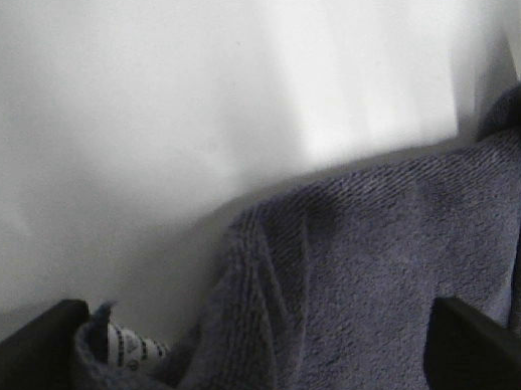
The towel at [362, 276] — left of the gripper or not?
no

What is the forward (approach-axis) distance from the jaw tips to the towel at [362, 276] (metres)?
Still 0.054 m.

